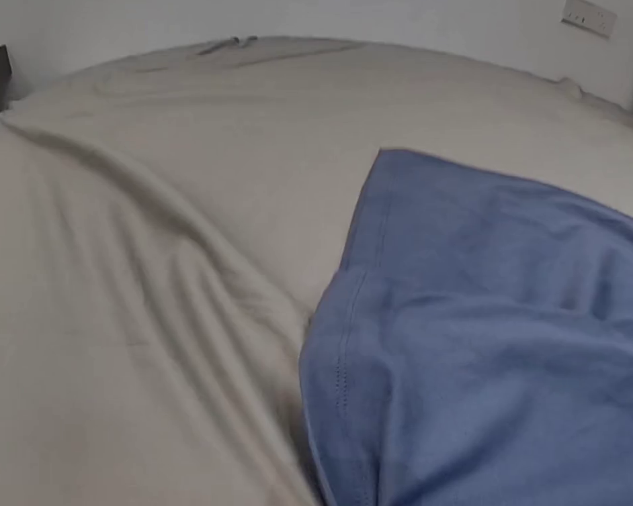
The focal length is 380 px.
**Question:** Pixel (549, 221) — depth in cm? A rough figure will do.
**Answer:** about 28 centimetres

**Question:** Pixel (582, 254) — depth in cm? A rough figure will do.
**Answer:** about 25 centimetres

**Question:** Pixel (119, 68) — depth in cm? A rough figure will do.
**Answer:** about 98 centimetres

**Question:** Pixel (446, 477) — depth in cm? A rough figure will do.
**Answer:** about 13 centimetres

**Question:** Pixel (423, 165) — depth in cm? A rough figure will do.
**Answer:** about 35 centimetres

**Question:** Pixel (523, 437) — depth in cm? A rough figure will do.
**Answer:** about 14 centimetres

